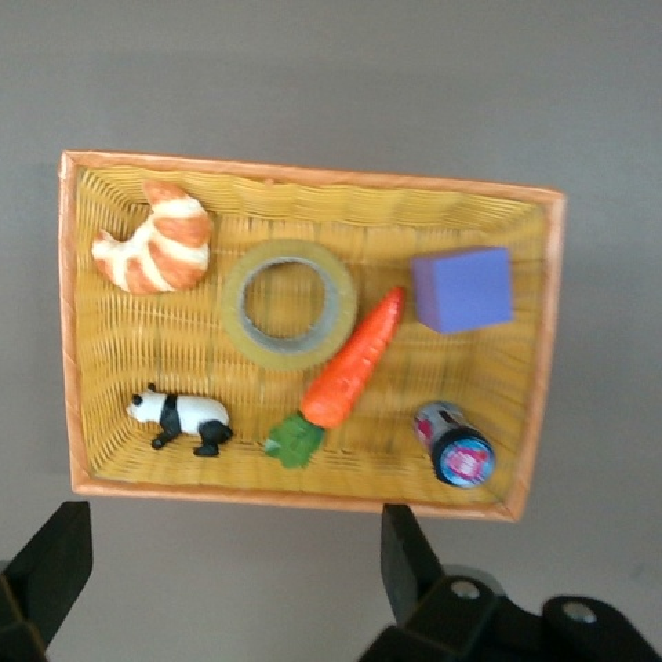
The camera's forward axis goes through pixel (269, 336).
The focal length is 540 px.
Operator: the fingertips are the origin. camera axes are x right, y down, z forward. where is the tape, in cm?
Robot: (3.4, -4.9, 28.8)
